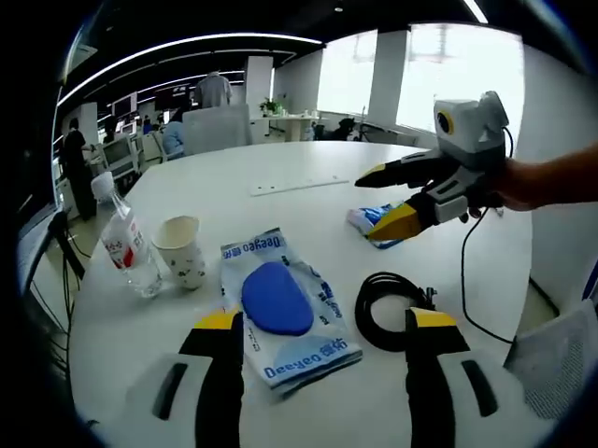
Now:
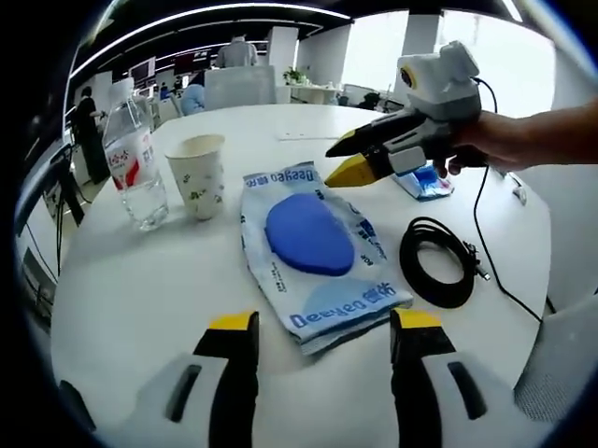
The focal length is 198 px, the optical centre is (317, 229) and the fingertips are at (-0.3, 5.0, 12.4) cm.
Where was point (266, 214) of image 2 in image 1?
[241, 285]
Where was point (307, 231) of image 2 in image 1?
[274, 300]
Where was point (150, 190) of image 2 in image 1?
[145, 267]
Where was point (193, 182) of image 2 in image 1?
[179, 264]
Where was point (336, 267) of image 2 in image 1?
[298, 329]
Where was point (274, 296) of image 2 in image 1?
[251, 354]
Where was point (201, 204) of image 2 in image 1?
[188, 279]
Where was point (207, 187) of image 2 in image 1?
[191, 267]
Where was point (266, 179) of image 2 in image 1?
[239, 250]
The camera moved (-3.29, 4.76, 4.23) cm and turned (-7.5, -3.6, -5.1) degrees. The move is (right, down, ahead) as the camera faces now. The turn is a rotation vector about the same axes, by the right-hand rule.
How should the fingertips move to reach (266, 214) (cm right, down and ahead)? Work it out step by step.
In image 1: (241, 285)
Lens distortion: too large to triangulate
Depth: about 20.5 cm
Right of the camera: about -5.4 cm
Down from the camera: about -1.7 cm
From the fingertips = (right, down, depth) - fingertips = (-5.4, -1.7, 20.5) - (-0.3, 5.0, 12.4) = (-5.1, -6.7, 8.1) cm
Would closing now pinch that exact spot? no
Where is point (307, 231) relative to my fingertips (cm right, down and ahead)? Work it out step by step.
In image 1: (274, 300)
Lens distortion: too large to triangulate
Depth: about 18.9 cm
Right of the camera = (x - centre x) * depth / focal length = (307 - 317) * 18.9 / 198 = -1.0 cm
Down from the camera = (y - centre y) * depth / focal length = (231 - 229) * 18.9 / 198 = 0.2 cm
From the fingertips = (right, down, depth) - fingertips = (-1.0, 0.2, 18.9) - (-0.3, 5.0, 12.4) = (-0.7, -4.8, 6.5) cm
Would closing now pinch that exact spot? no
